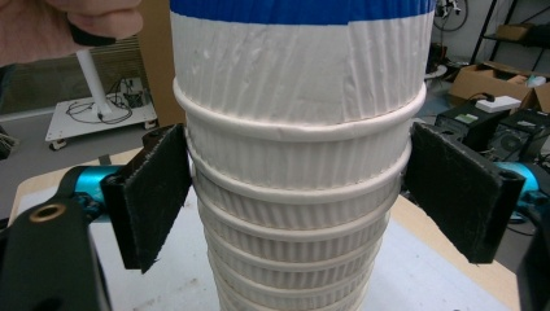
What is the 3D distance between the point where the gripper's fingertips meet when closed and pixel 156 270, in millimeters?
328

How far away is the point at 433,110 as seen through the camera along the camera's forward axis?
7.572 ft

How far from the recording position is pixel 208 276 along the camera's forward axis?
354mm

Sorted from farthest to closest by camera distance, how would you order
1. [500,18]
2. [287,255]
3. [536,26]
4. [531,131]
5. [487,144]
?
1. [500,18]
2. [536,26]
3. [487,144]
4. [531,131]
5. [287,255]

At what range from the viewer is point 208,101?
6.6cm

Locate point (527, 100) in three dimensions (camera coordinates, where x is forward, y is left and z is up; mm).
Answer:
(1978, -1791, 394)

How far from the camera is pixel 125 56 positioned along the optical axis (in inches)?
83.00

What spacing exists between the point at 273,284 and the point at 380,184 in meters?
0.047

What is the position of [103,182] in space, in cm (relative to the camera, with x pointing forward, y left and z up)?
(6.7, 4.1, -0.6)

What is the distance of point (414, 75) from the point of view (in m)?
0.065

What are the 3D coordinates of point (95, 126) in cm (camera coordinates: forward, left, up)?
(176.5, 112.8, 18.8)

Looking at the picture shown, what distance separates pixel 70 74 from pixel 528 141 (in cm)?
284.9

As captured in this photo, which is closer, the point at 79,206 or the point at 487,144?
the point at 79,206

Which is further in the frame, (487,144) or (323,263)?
(487,144)

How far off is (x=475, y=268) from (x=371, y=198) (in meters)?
0.395

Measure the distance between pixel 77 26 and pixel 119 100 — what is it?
216.4 centimetres

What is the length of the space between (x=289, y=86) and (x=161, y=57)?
184.9 cm

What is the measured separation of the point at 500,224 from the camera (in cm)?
7.1

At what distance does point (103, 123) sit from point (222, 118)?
2049mm

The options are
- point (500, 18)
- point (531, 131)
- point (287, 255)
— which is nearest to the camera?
point (287, 255)

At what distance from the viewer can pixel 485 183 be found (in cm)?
7.0

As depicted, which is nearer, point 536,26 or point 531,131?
point 531,131

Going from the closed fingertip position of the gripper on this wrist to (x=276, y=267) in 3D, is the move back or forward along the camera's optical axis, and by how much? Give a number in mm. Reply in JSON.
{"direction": "back", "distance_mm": 29}

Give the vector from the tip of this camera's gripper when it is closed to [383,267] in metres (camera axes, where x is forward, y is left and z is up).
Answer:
(0.252, -0.133, -0.137)

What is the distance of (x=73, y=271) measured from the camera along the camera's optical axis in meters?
0.051

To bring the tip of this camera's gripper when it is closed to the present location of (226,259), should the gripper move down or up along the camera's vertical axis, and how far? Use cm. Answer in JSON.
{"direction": "down", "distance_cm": 2.7}

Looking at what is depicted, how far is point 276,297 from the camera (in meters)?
0.093
